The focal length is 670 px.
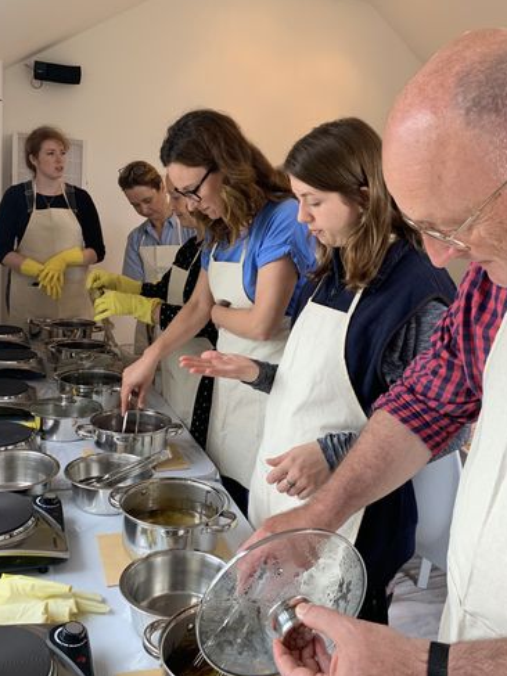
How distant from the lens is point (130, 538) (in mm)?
1087

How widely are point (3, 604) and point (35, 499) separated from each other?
10.9 inches

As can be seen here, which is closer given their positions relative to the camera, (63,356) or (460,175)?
(460,175)

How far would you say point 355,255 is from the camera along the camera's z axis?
1294mm

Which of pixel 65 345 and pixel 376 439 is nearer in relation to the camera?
pixel 376 439

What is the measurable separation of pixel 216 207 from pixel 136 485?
2.62 feet

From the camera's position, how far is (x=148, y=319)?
95.2 inches

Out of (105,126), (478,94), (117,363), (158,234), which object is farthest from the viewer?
(105,126)

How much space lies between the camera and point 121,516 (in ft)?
4.15

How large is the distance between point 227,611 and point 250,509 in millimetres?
853

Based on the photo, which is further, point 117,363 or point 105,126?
point 105,126

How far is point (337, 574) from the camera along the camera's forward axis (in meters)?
0.77

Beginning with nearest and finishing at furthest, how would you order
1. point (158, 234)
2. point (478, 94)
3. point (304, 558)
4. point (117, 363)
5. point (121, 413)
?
point (478, 94) → point (304, 558) → point (121, 413) → point (117, 363) → point (158, 234)

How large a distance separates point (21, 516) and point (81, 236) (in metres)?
2.41

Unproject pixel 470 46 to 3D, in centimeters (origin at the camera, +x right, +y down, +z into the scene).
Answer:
(22, -29, 66)

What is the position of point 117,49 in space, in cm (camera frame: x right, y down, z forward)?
(-79, -167, 385)

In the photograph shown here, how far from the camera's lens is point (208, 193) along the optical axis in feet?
5.56

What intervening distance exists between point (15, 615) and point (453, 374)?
2.30ft

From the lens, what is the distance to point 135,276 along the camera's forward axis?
3390mm

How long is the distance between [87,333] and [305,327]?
1463mm

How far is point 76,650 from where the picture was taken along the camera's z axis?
0.81m

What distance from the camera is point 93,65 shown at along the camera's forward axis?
12.5ft

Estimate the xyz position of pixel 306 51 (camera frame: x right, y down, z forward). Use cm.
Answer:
(35, -189, 437)
